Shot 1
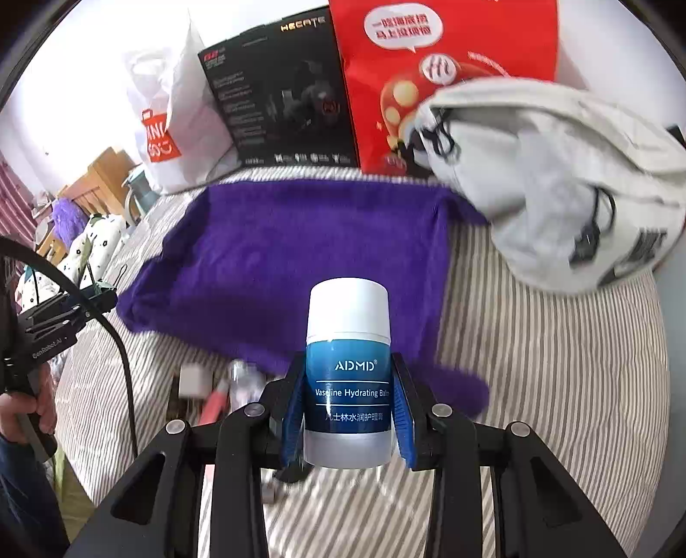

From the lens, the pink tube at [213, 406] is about 0.193 meters away.
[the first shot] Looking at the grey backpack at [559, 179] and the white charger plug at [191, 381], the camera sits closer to the grey backpack.
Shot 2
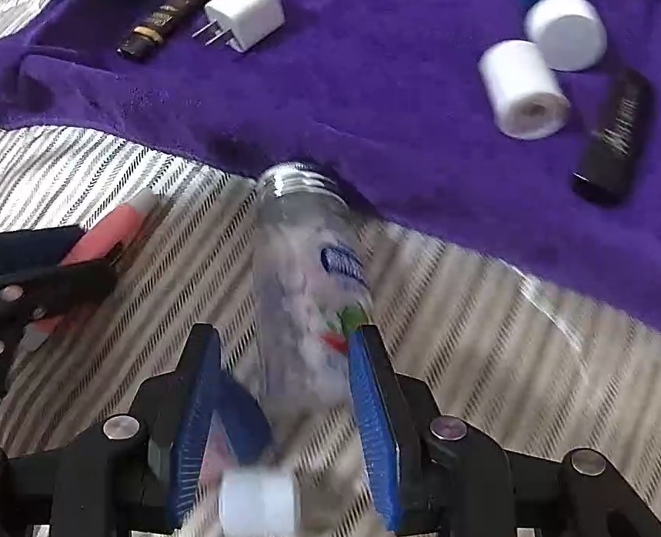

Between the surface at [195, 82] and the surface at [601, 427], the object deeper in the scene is the surface at [195, 82].
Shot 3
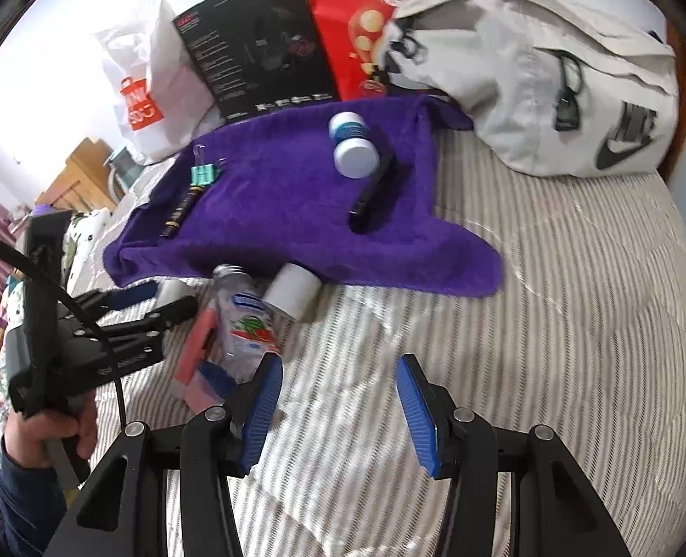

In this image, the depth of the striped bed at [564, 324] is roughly 0.143 meters.
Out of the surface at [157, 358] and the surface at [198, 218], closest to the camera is the surface at [157, 358].
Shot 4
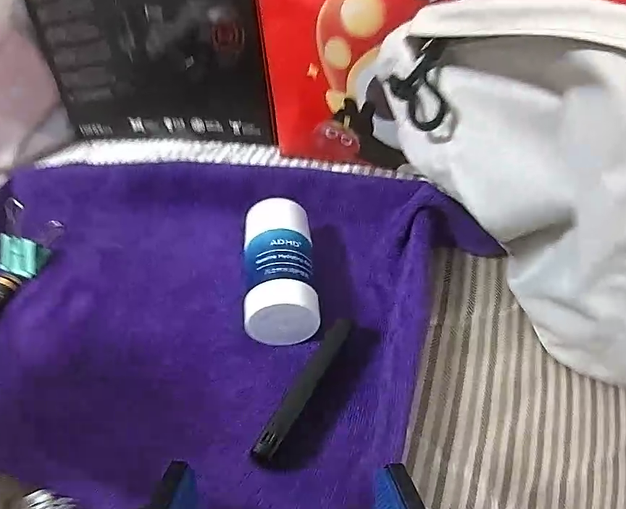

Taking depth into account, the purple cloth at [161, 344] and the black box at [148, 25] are 0.242 meters apart.
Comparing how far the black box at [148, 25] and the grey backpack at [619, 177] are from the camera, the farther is the black box.
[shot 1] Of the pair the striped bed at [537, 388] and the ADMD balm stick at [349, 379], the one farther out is the striped bed.
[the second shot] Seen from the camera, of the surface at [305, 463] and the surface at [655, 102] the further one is the surface at [655, 102].
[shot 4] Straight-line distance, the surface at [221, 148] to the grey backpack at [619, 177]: 0.298 meters.
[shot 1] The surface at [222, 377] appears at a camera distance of 0.219 meters.
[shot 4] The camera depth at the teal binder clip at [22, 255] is 0.271 meters.
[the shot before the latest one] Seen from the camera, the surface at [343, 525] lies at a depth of 0.117 meters.
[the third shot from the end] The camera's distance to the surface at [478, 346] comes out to 0.157 meters.
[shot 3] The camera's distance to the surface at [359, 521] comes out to 0.116 meters.
